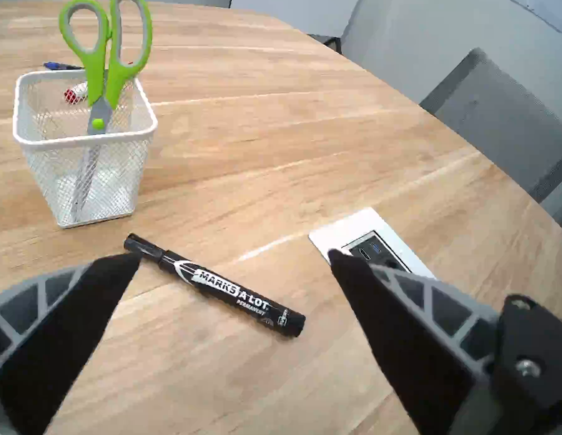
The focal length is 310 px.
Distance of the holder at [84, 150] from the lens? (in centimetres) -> About 17.8 cm.
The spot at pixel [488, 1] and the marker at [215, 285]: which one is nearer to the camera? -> The marker at [215, 285].
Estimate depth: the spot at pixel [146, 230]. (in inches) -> About 10.7 in.
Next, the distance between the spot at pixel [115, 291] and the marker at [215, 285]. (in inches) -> About 6.2 in.
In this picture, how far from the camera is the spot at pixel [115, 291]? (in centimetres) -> About 9.3 cm.
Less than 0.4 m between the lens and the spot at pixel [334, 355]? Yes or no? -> Yes.
